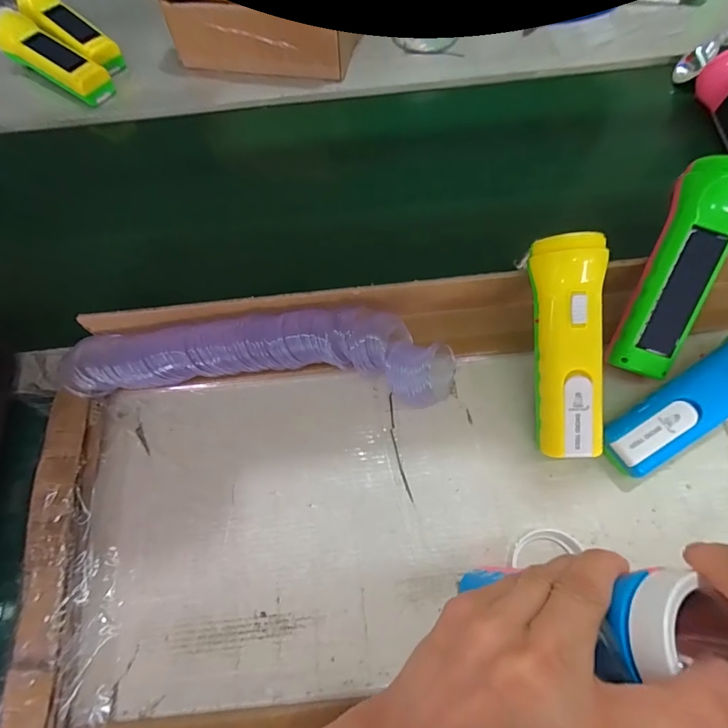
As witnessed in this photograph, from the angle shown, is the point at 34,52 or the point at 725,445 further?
the point at 34,52

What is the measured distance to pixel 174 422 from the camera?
34.9 cm

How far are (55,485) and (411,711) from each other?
0.940 feet

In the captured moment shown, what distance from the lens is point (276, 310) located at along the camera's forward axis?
34.1 centimetres

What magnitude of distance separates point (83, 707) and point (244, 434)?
20.3 cm

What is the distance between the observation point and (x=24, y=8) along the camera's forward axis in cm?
56.3

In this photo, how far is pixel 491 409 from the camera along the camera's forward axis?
1.139 feet

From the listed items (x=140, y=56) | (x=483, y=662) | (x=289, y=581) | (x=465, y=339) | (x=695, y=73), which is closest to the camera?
(x=483, y=662)

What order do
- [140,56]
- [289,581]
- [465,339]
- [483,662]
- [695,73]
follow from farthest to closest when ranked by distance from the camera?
[140,56]
[695,73]
[465,339]
[289,581]
[483,662]

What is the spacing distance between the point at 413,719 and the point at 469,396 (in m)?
0.231

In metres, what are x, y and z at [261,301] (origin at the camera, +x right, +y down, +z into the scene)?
(-0.082, -0.049, 0.339)

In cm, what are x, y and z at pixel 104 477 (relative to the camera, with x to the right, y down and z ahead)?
(-20.2, 8.8, 32.5)

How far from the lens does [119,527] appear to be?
315 millimetres

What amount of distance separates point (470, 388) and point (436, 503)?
0.318ft

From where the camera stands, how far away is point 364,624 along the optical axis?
29.2cm

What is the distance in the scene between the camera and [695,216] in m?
0.310

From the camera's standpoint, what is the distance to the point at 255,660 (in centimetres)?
28.3

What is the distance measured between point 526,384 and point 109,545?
345mm

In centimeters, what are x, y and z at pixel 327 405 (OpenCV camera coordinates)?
(-3.1, 3.5, 35.7)

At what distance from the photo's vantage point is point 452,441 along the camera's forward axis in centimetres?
33.9

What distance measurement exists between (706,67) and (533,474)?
49.8 centimetres

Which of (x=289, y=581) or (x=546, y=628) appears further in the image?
(x=289, y=581)

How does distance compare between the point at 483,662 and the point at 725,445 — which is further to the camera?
the point at 725,445
